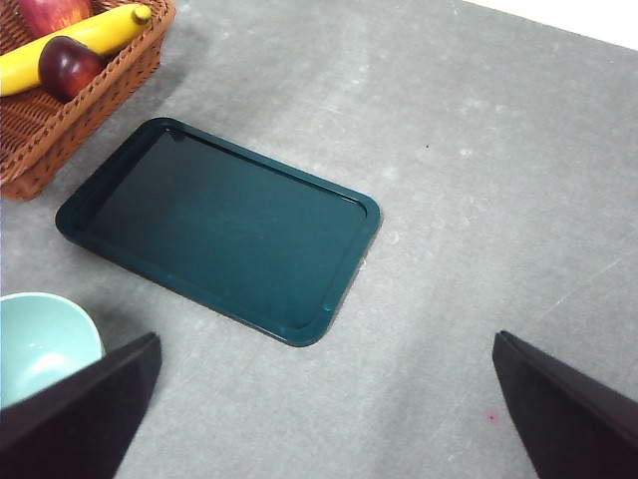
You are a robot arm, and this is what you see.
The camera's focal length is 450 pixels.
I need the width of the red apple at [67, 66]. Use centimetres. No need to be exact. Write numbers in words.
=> six centimetres
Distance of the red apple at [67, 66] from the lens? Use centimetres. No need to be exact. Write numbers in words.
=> forty-three centimetres
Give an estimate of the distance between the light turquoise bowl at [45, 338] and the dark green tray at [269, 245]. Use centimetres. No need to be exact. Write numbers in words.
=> nineteen centimetres
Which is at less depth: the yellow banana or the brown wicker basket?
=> the brown wicker basket
